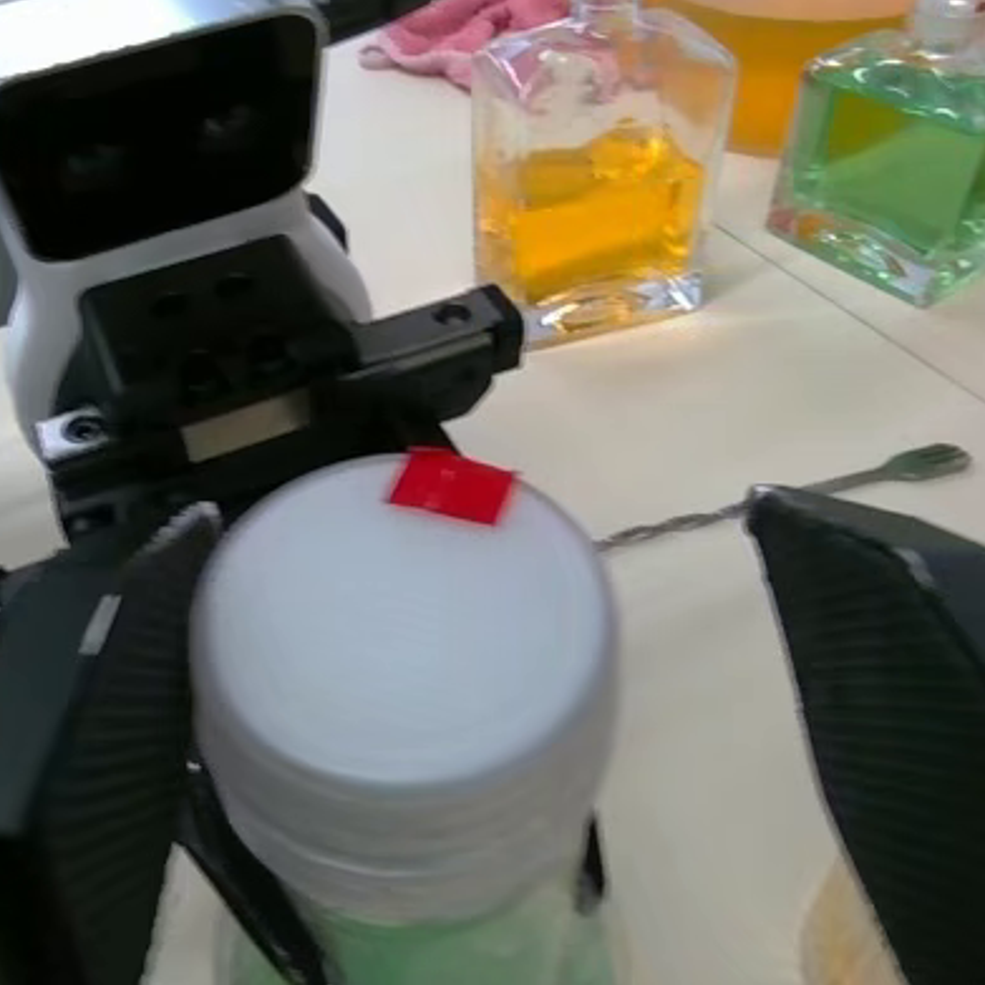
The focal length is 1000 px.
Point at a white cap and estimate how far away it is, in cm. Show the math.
Pixel: (404, 668)
Endpoints: (197, 688), (615, 688)
Span in the image = 615 - 197 = 418 px
Physical span ≈ 3.7 cm
Depth = focal length * physical span / span in the image = 1000 * 3.7 / 418 = 8.9 cm
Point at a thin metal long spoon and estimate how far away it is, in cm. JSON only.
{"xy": [930, 462], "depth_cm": 36.4}
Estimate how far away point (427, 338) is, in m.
0.148
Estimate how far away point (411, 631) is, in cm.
8.9
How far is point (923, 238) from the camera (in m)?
0.423
